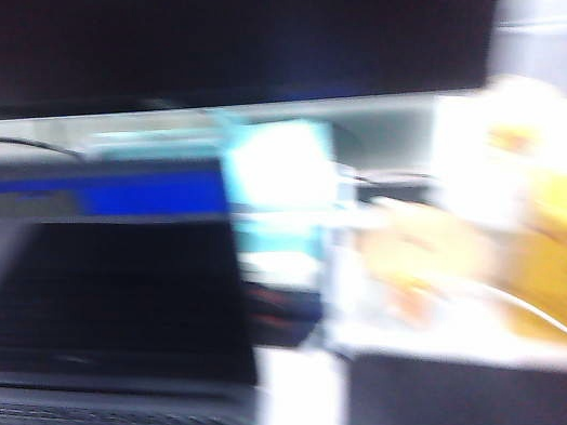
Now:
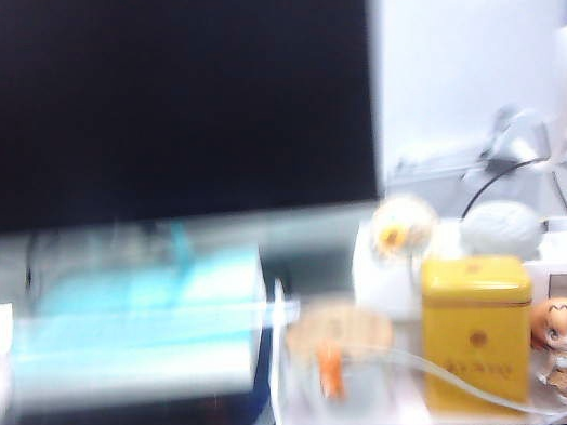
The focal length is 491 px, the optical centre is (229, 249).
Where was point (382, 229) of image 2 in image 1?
[494, 128]
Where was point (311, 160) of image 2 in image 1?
[424, 28]
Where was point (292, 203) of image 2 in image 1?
[387, 85]
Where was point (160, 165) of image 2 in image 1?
[221, 25]
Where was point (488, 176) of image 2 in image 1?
out of view
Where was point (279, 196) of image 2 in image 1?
[372, 74]
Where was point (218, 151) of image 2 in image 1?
[300, 9]
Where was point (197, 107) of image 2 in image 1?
out of view
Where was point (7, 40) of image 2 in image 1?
out of view
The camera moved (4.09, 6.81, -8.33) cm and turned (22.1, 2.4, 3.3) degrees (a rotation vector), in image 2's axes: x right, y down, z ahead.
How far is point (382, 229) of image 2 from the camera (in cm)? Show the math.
In image 1: (494, 128)
Lens distortion: small
With the camera's turn undone = (494, 128) rotated by (-22.1, -2.4, -3.3) degrees = (460, 307)
Parallax in x = 460 − 382 = 78 px
Pixels from centre = 460 − 229 = 231 px
Depth = (focal length × move right − pixels from centre × move ahead) / parallax = (491 × 4.09 − 231 × (-8.33)) / 78 = (2008.19 − (-1924.23)) / 78 = 3932.42 / 78 = 50.4 cm
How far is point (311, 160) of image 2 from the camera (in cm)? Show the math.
In image 1: (424, 28)
Lens distortion: small
With the camera's turn undone = (424, 28) rotated by (-22.1, -2.4, -3.3) degrees = (378, 223)
Parallax in x = 378 − 311 = 67 px
Pixels from centre = 378 − 229 = 149 px
Depth = (focal length × move right − pixels from centre × move ahead) / parallax = (491 × 4.09 − 149 × (-8.33)) / 67 = (2008.19 − (-1241.17)) / 67 = 3249.36 / 67 = 48.5 cm
